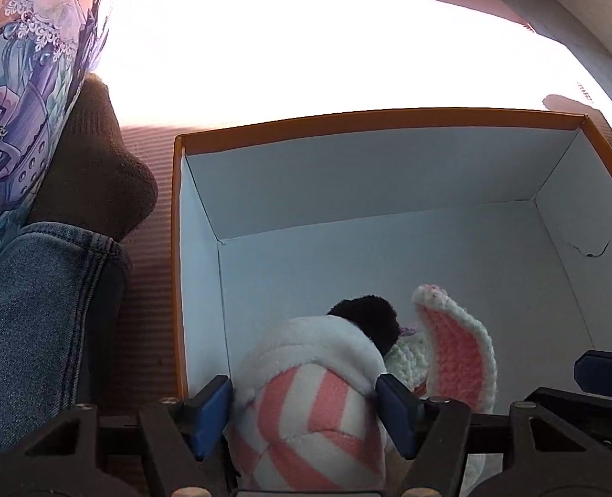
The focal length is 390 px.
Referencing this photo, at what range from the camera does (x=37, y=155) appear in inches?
9.07

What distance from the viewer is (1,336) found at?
169 mm

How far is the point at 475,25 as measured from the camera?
512mm

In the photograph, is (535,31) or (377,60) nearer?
(377,60)

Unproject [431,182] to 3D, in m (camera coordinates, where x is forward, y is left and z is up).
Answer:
(0.283, -0.092, 0.051)

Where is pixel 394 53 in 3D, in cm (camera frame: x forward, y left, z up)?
(44.6, -10.8, 24.7)

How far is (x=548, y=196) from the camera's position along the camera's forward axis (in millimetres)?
299

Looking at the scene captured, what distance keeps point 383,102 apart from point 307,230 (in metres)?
0.184

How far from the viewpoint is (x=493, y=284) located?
0.282m

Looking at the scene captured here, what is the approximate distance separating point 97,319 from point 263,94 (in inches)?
11.08

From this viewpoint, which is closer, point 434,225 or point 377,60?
point 434,225

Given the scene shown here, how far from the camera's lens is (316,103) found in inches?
15.31

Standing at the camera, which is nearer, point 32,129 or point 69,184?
point 32,129

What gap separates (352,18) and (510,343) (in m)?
0.469

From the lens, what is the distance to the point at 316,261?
292 mm

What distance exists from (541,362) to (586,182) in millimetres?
144

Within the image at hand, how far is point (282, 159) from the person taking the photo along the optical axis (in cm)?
23.6

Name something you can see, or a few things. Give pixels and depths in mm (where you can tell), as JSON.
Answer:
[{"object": "black pompom", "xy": [368, 320]}, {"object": "orange-rimmed white cardboard box", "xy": [411, 116], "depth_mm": 226}, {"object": "ribbed reddish mat", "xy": [148, 308], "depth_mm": 277}]
